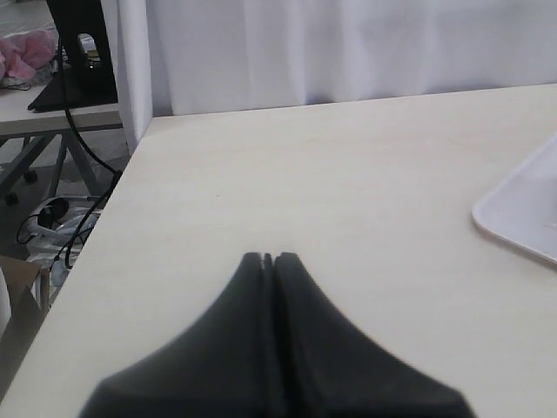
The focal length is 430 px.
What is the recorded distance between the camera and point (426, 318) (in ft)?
1.05

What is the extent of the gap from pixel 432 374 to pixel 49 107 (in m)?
0.73

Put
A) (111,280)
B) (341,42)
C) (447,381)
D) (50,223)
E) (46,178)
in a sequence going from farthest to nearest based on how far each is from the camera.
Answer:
(46,178) > (50,223) > (341,42) > (111,280) > (447,381)

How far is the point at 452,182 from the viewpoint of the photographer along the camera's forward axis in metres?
0.47

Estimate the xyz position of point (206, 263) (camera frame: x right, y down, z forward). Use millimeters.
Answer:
(-64, 67, 392)

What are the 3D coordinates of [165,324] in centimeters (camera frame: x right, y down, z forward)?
(-8.7, 10.6, 33.9)

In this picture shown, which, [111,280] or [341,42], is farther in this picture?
[341,42]

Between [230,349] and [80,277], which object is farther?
[80,277]

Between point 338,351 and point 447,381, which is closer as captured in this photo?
point 338,351

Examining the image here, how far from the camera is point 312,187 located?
478 millimetres

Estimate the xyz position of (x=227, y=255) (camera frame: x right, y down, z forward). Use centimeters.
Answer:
(-4.6, 6.1, 39.8)

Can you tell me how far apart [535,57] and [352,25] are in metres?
0.28

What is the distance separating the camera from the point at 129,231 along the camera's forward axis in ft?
1.45

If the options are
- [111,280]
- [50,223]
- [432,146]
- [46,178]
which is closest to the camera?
[111,280]

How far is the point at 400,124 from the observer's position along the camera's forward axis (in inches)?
23.27

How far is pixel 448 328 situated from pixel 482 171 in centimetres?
22.9

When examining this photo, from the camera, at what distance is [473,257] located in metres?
0.37

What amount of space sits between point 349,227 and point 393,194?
73 millimetres

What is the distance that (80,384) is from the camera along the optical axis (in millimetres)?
302

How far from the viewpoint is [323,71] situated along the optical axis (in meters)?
0.65

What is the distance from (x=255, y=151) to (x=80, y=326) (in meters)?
0.30

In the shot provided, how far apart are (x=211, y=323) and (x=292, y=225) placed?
350mm

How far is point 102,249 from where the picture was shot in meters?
0.42
